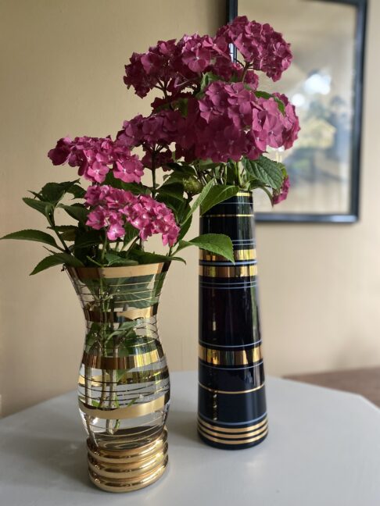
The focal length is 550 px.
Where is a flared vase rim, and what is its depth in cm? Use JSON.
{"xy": [119, 270], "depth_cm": 57.4}
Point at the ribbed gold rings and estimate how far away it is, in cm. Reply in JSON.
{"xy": [127, 465], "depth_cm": 61.4}
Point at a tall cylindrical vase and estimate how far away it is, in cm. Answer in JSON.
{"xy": [231, 332], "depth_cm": 67.8}
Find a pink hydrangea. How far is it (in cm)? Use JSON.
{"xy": [234, 125], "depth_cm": 55.3}
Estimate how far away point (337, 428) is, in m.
0.757
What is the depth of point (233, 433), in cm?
69.0
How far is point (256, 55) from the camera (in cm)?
60.6
